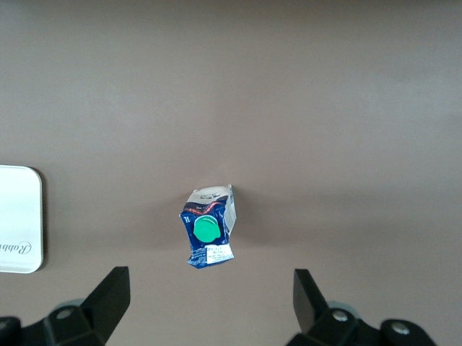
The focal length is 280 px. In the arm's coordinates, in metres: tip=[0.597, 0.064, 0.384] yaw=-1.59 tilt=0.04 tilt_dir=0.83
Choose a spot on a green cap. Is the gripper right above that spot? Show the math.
Green cap: pixel (206, 231)
Spot straight below the gripper: (229, 195)
Error right in the image ~ -0.026 m
Error up in the image ~ -0.029 m
Image right, in the arm's axes = (cos(yaw), sin(yaw)) = (cos(-1.59), sin(-1.59)) = (-0.019, -1.000)
Image up, in the arm's axes = (-sin(yaw), cos(yaw)) = (1.000, -0.019)
Move = error right * image right + error up * image up = -0.026 * (-0.019, -1.000) + (-0.029) * (1.000, -0.019) = (-0.029, 0.027) m
Goal = tip + move = (0.597, 0.064) + (-0.029, 0.027) = (0.568, 0.091) m
Distance to move = sqrt((-0.029)**2 + 0.027**2) = 0.040 m
Lined up (within 0.02 m)? 0.040 >= 0.02, so no
